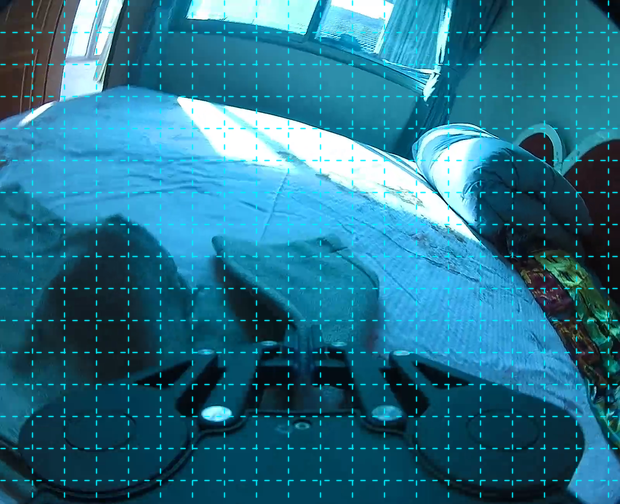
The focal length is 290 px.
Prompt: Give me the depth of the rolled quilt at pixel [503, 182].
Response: 58.7 centimetres or so.

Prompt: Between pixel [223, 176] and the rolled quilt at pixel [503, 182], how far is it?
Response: Approximately 65.5 centimetres.

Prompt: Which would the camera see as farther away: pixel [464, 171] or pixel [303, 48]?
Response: Pixel [303, 48], it's more distant.

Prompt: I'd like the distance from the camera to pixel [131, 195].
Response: It's about 30.7 centimetres away.

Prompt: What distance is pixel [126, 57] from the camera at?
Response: Close to 121.0 centimetres.

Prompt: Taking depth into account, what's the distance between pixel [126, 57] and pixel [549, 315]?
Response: It comes to 229.3 centimetres.

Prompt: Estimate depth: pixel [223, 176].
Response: That's 42.4 centimetres.

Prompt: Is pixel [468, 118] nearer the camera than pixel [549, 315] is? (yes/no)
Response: No.

